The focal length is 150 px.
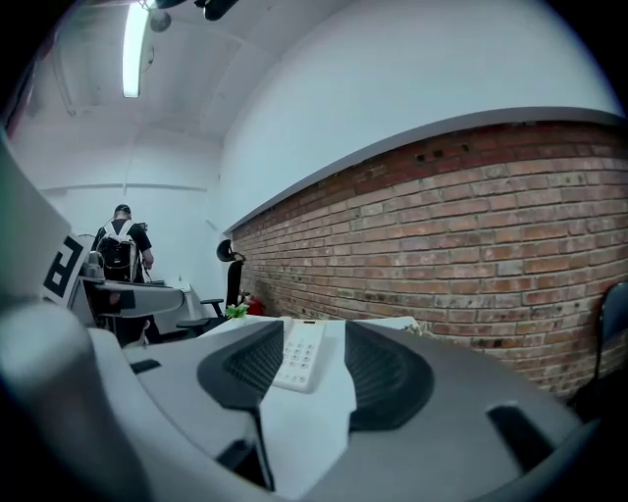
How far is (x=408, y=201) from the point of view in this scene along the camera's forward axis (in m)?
0.530

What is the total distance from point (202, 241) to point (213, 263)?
352 millimetres

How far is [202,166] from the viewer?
1.859m

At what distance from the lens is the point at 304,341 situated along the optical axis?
358 millimetres

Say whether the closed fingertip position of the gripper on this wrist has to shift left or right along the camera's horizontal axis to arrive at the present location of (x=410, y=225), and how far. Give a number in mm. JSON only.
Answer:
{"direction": "right", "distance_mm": 400}

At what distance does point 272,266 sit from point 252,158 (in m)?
1.009

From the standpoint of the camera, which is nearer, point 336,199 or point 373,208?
point 373,208

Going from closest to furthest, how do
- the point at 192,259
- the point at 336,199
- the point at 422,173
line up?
the point at 422,173 → the point at 336,199 → the point at 192,259

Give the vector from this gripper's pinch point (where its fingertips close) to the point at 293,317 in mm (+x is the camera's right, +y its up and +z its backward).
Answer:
(-148, -473, -998)

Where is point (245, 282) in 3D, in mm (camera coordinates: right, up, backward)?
(-871, -418, -1790)

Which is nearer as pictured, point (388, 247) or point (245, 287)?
point (388, 247)

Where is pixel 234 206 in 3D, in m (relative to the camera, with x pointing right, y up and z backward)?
(-0.903, 0.502, -1.533)

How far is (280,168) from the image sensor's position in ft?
2.886

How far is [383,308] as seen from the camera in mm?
626

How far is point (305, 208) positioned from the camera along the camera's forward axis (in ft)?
3.091

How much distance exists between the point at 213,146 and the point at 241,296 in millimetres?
2528

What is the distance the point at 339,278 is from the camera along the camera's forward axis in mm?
793

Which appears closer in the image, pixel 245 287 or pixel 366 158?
pixel 366 158

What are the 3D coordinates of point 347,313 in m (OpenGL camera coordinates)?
(0.187, -0.343, -0.763)

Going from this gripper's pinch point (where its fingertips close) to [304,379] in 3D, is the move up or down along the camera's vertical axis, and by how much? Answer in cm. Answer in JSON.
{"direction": "down", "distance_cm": 21.8}

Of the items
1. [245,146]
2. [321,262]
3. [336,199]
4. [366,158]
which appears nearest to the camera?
[366,158]

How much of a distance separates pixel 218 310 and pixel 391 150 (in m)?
1.853

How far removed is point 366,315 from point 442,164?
2.461 feet

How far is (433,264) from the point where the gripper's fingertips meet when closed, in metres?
0.599

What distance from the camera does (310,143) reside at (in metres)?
0.688

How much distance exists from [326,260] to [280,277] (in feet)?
1.728

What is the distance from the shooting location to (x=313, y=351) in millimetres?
322
